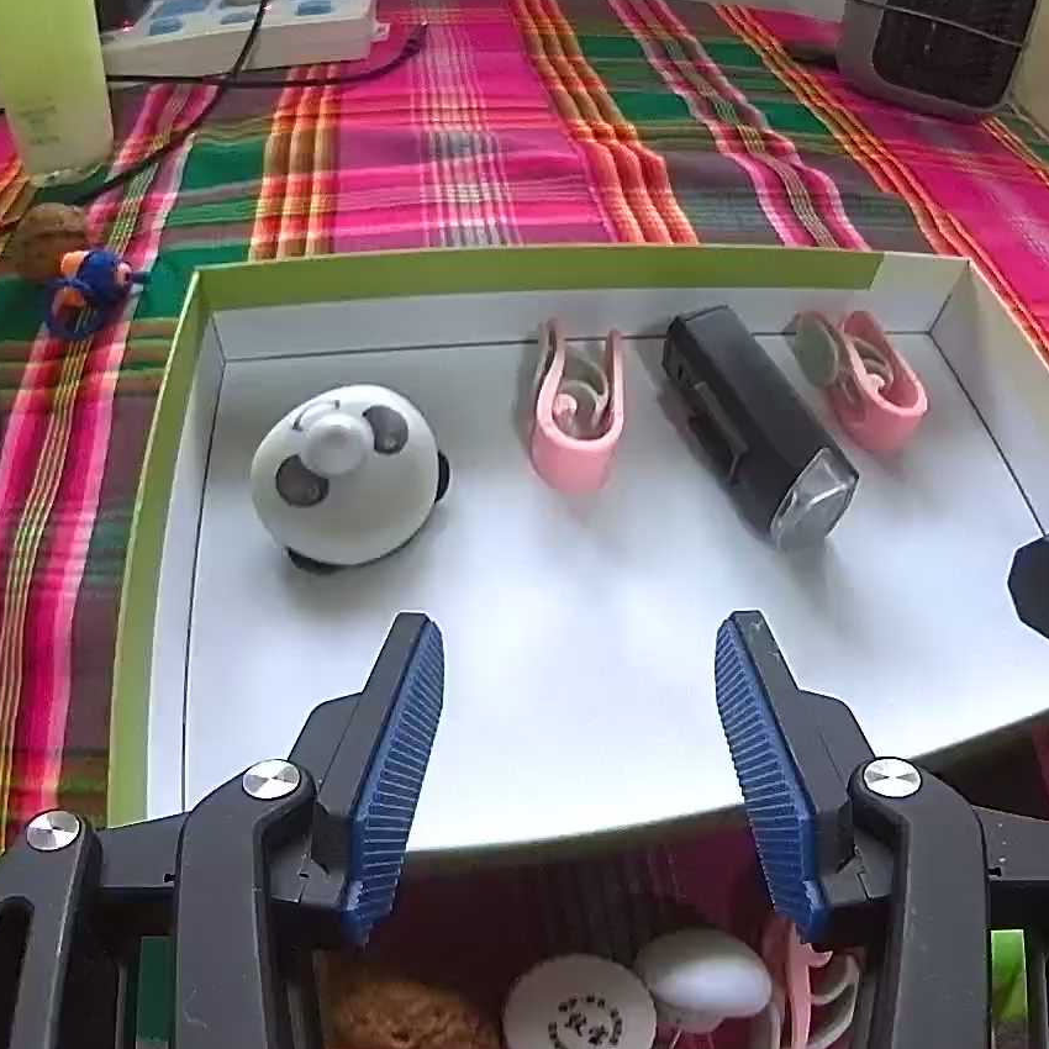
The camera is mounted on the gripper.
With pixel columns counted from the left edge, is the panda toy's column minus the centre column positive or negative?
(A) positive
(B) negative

B

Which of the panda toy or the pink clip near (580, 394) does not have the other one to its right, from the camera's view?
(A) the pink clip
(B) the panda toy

A

